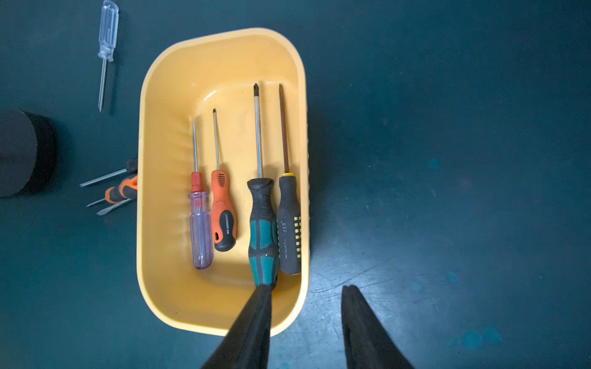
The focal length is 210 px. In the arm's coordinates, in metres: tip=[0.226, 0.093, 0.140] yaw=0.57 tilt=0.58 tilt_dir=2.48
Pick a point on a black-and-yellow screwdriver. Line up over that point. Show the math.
Black-and-yellow screwdriver: at (288, 210)
Spot straight below the gripper: (328, 242)
Error right in the image ≈ -0.039 m
Error up in the image ≈ 0.033 m
Image right, in the arm's axes = (cos(yaw), sin(yaw)) = (cos(0.57), sin(0.57)) = (0.842, 0.540)
Image up, in the arm's axes = (-sin(yaw), cos(yaw)) = (-0.540, 0.842)
Move = error right · image right + error up · image up = -0.039 · (0.842, 0.540) + 0.033 · (-0.540, 0.842) = (-0.051, 0.007) m
New position = tip + move = (0.226, 0.093) + (-0.051, 0.007) = (0.175, 0.100) m
Distance to move = √((-0.051)² + 0.007²) = 0.051 m
Lined up already (within 0.02 m)? 0.051 ≥ 0.02, so no
